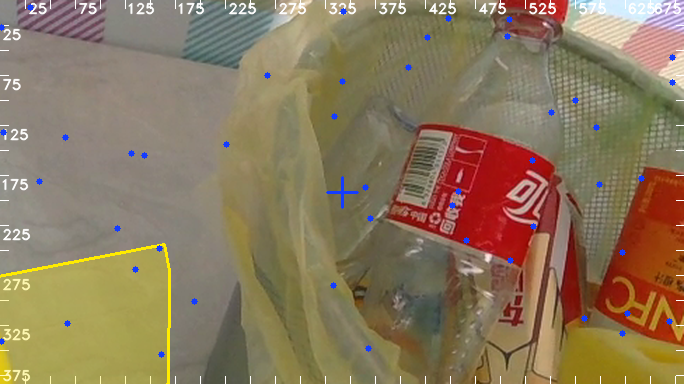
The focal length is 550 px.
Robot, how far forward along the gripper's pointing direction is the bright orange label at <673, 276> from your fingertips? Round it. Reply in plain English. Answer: 13 centimeters from the fingertips.
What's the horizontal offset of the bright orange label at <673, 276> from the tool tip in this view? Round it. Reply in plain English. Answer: Something like 18 centimeters right.
